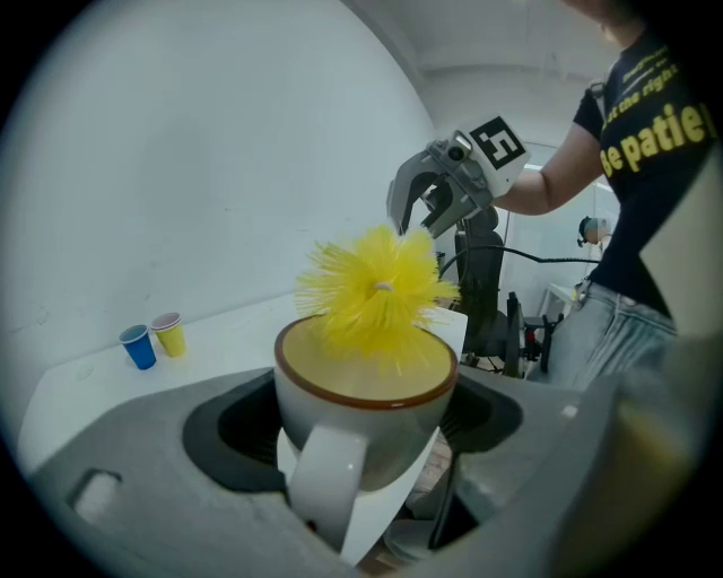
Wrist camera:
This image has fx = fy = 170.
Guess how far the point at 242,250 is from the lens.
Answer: 18.6 inches.
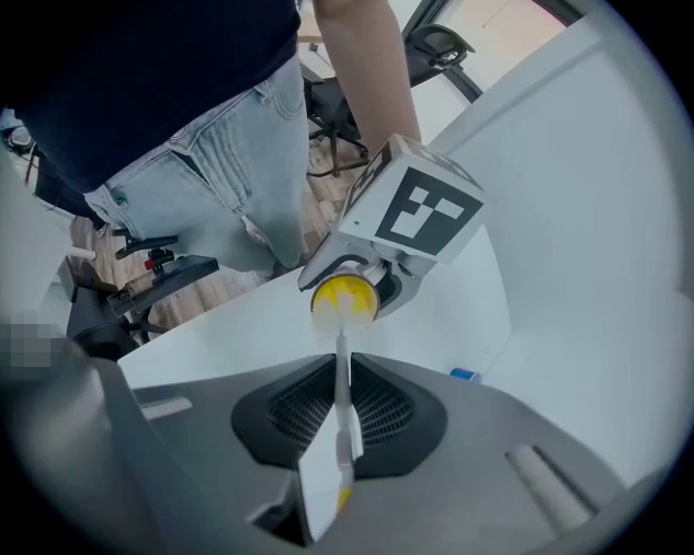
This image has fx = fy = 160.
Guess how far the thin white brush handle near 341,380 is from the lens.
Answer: 4.1 inches.
